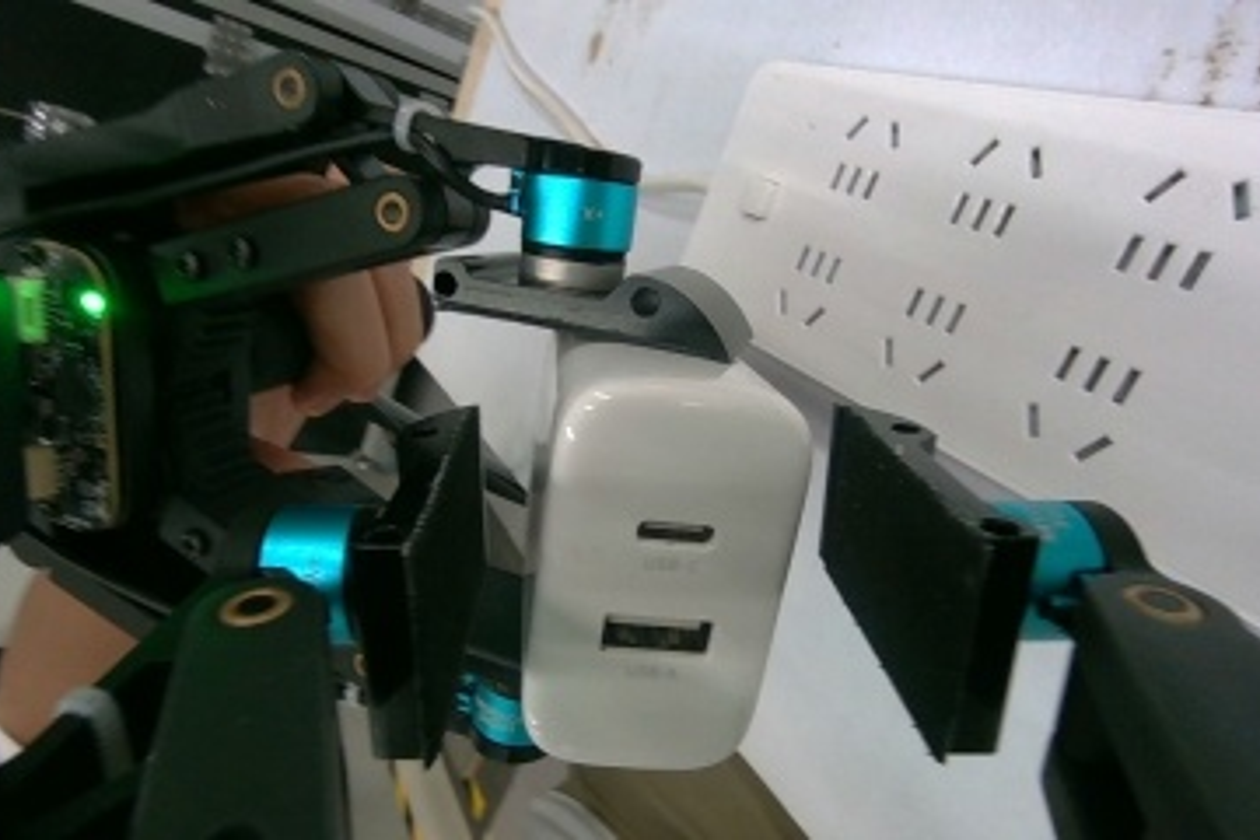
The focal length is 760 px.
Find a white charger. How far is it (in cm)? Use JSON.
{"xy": [673, 463], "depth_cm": 6.5}
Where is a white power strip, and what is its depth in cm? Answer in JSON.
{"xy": [1016, 257], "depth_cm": 17.7}
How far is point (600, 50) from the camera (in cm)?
39.3
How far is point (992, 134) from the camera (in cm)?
18.5
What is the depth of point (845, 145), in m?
0.221
